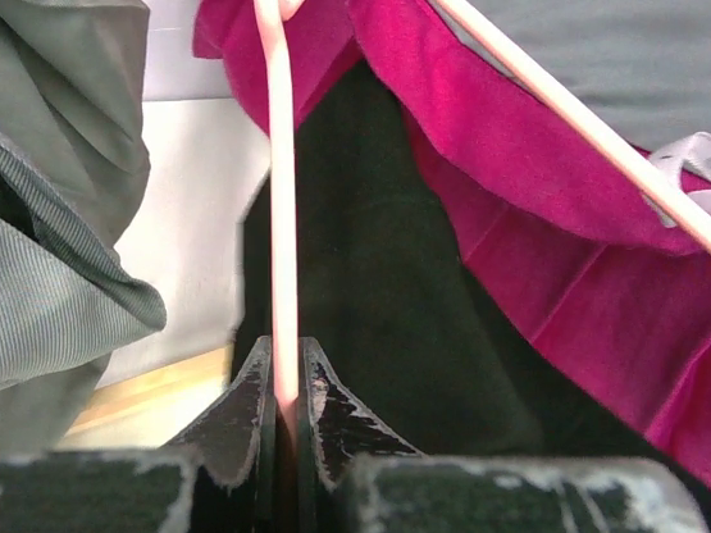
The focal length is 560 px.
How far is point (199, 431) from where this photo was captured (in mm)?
83

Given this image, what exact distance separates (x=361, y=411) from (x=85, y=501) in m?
0.066

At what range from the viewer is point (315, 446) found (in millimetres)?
78

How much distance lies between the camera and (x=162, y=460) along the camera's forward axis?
33 mm

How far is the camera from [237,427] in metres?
0.084

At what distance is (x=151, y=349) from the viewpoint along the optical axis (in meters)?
0.432

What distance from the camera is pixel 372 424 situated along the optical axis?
0.289 ft

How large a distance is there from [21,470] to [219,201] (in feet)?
1.639

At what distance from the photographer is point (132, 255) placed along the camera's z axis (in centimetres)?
47.8

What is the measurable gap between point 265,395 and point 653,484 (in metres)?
0.075

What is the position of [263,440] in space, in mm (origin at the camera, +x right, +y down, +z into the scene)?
(-14, 26, 80)

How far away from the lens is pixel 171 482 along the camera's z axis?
1.24 inches

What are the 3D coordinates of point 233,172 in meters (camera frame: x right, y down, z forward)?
(-0.119, -0.092, 0.531)

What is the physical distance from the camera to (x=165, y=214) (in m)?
0.502

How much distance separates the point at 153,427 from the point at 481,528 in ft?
1.371

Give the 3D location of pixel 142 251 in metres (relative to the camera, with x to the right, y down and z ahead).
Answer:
(-0.192, -0.013, 0.481)
